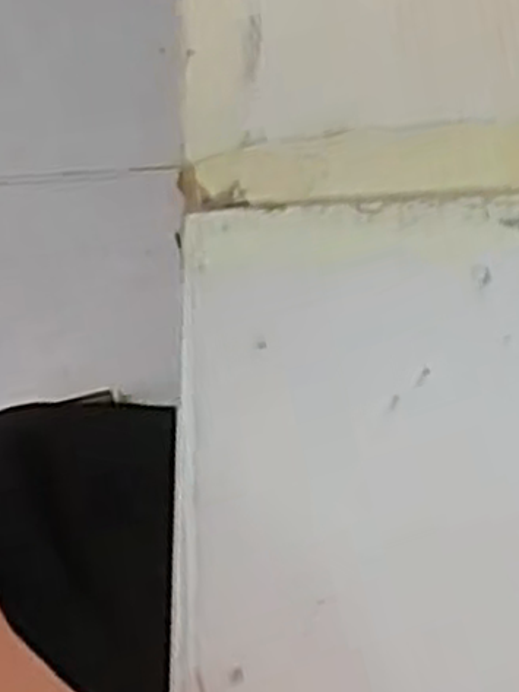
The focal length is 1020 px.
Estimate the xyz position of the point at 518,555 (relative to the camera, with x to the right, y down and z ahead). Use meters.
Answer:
(0.071, 0.057, 0.284)

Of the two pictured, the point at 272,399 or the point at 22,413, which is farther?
the point at 22,413

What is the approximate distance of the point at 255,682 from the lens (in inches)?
11.28

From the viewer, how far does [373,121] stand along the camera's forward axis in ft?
1.047

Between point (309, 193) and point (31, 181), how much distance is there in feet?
3.019

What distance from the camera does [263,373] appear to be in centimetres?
30.6

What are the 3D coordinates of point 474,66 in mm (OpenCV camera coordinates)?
(70, -91, 320)

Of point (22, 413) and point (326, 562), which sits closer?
point (326, 562)

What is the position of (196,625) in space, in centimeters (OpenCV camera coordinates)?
(-1.6, 7.4, 29.2)

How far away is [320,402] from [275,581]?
50 millimetres

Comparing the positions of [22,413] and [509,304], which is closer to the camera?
[509,304]

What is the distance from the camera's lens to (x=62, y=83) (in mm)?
1342

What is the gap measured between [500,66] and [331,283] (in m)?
0.093

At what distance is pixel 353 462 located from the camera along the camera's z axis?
0.973ft

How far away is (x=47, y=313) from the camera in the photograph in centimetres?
121.3

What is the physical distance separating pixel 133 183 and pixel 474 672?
3.098ft

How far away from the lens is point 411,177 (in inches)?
12.30

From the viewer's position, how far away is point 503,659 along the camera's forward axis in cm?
27.9

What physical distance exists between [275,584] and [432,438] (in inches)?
2.30

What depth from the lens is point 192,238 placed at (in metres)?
0.318

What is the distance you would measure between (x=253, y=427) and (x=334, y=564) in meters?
0.044
